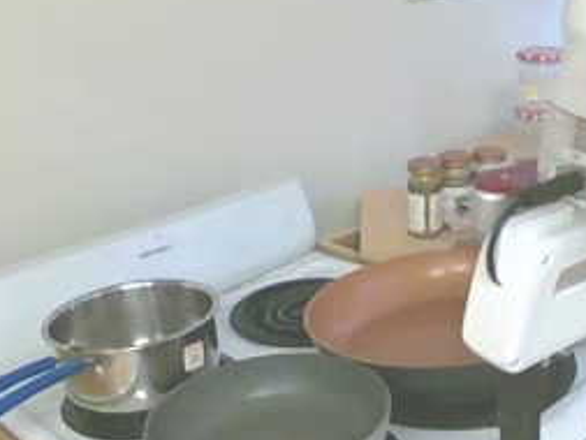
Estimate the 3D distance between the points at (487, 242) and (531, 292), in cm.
3.4
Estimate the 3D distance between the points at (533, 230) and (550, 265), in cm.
2.0
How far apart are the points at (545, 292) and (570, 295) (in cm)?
2.5
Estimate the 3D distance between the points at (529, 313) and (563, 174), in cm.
7.6
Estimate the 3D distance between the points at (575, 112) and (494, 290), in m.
0.10
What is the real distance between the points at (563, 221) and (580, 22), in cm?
10.0
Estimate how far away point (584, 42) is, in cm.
45.4
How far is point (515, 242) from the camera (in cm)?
45.4
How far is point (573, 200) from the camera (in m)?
0.48
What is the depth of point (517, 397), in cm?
52.6
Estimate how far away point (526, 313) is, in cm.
46.0
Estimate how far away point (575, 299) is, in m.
0.49
